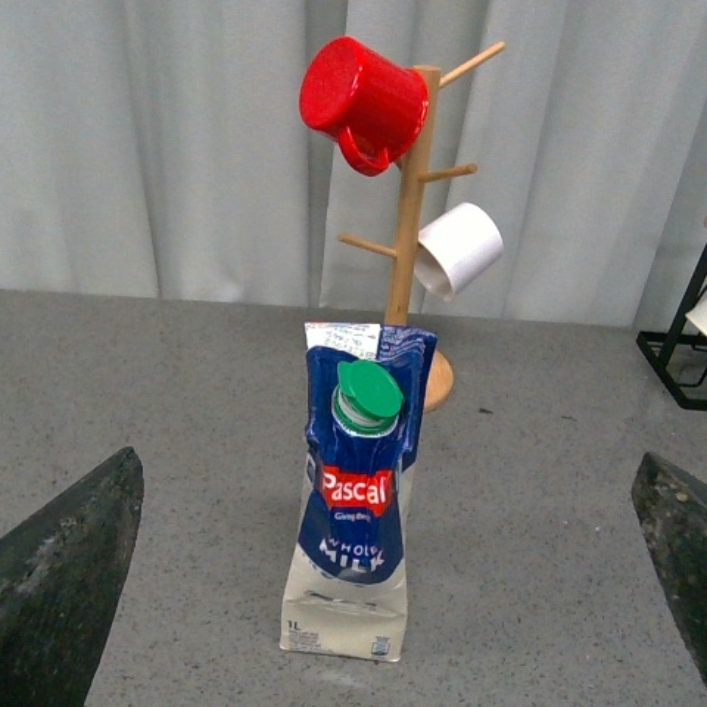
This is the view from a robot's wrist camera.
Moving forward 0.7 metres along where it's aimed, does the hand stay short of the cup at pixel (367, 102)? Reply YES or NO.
NO

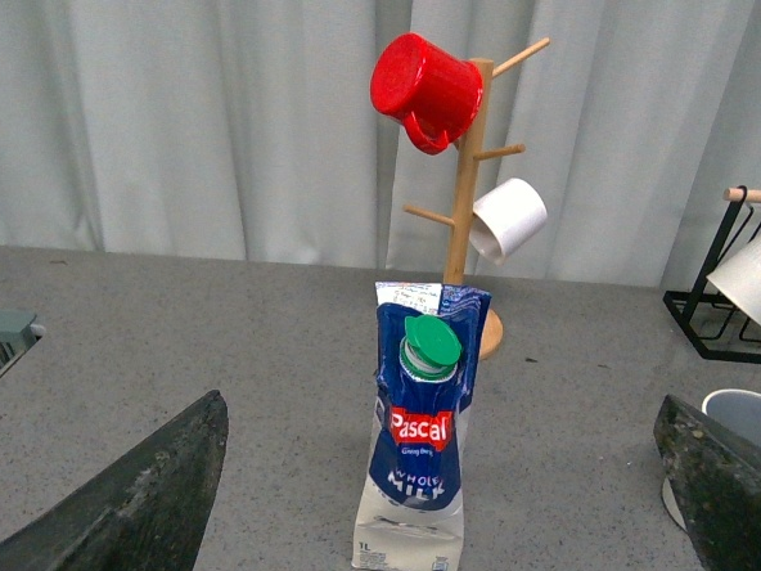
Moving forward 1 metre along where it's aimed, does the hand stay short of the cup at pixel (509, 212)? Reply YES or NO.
NO

